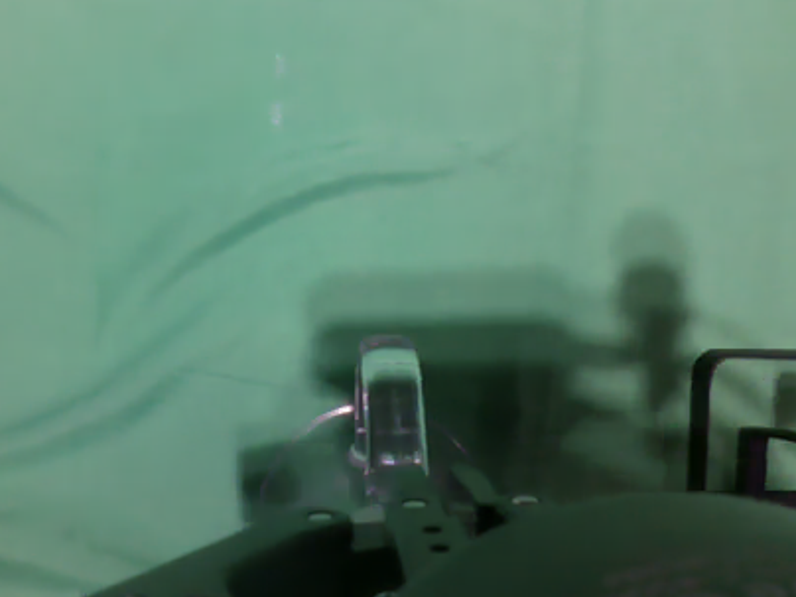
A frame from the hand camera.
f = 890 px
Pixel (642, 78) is 0.0 cm above the work surface.
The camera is 34.3 cm above the work surface.
